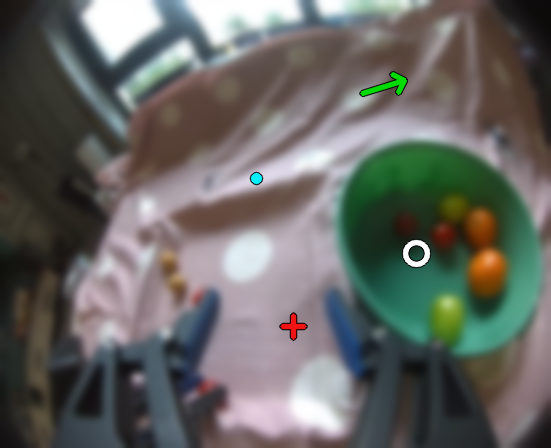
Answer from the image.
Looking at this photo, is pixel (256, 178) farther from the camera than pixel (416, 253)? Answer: yes
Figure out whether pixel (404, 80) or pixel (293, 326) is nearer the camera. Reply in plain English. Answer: Pixel (293, 326) is nearer the lens.
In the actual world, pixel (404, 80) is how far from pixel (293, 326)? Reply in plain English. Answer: About 49.3 centimetres, straight-line.
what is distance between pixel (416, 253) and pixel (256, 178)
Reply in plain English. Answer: That's roughly 24.2 centimetres.
